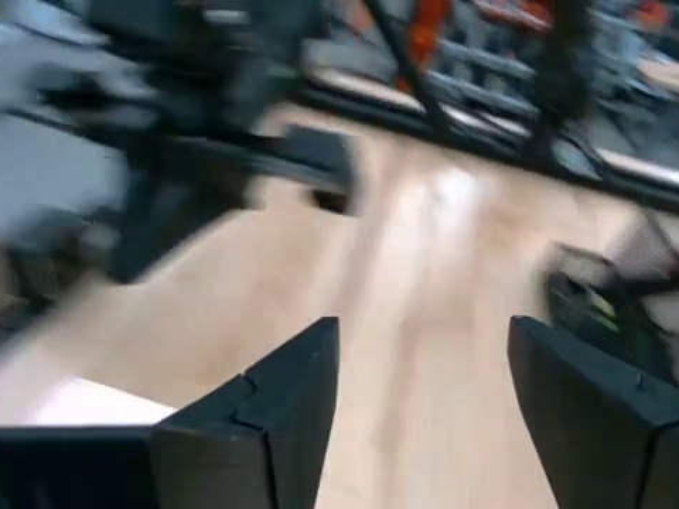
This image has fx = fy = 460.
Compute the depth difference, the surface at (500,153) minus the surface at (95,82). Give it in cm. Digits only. 37.4
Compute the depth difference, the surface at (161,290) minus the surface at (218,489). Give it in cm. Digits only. 29.3
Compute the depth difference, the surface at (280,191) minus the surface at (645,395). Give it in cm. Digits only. 40.9
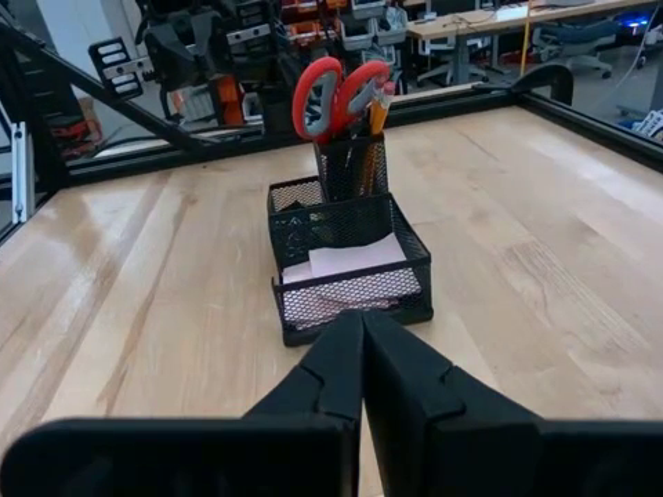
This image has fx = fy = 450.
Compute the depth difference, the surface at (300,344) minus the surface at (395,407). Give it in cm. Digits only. 23.9
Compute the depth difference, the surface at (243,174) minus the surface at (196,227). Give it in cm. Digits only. 12.0
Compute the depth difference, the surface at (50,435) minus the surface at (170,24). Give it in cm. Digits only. -39.3
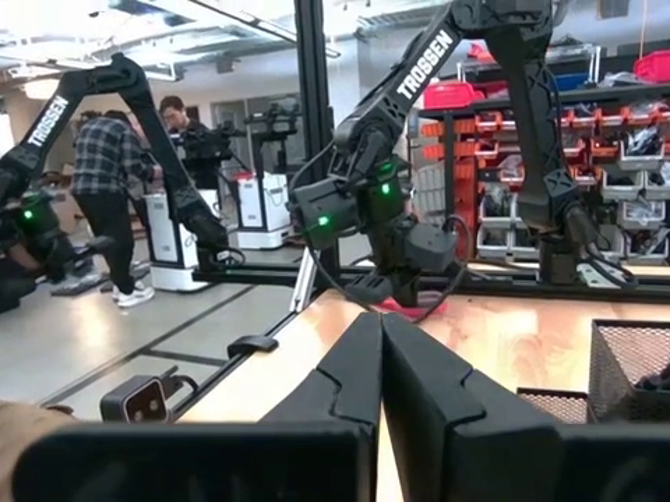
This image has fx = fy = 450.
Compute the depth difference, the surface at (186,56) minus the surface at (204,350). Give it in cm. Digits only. 211.8
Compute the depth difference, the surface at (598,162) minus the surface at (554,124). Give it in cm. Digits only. 144.1
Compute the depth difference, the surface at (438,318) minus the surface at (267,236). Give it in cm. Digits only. -372.6
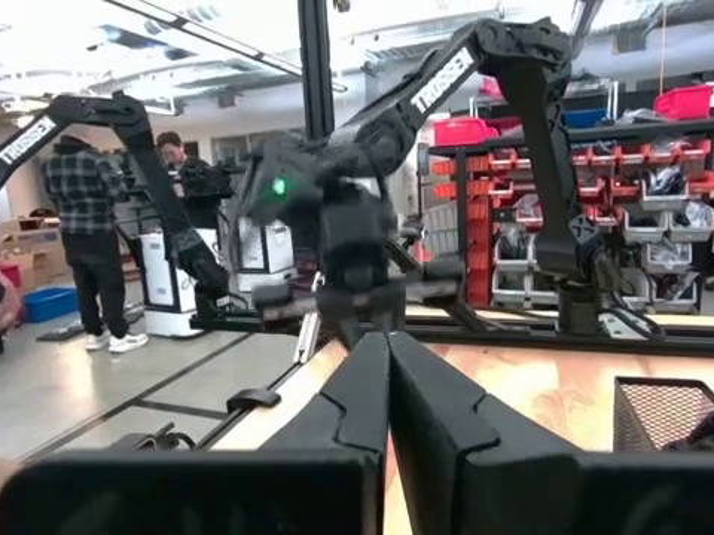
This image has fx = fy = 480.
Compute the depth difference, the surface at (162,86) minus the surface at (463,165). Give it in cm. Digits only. 215.2
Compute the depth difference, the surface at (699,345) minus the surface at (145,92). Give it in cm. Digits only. -412.2
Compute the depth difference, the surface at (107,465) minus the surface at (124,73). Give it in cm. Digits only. -461.5
